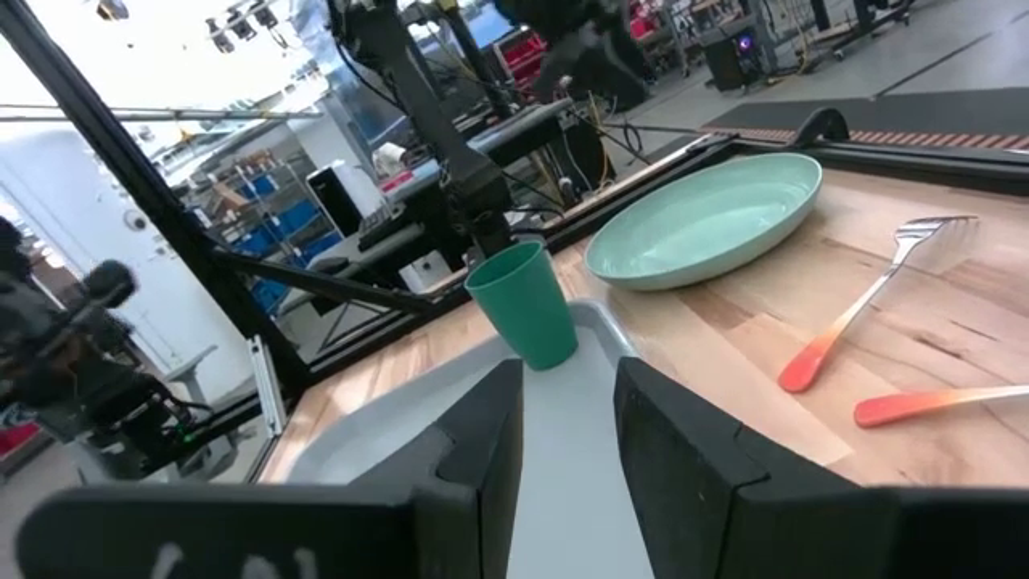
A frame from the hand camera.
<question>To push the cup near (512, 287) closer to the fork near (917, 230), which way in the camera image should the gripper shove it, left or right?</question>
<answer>right</answer>
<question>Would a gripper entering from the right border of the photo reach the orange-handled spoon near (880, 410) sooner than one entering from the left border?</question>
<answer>yes</answer>
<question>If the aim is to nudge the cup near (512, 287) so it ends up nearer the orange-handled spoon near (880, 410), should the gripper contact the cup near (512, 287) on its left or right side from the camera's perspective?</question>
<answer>left</answer>
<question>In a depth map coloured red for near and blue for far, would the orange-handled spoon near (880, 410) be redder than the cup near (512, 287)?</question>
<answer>yes</answer>
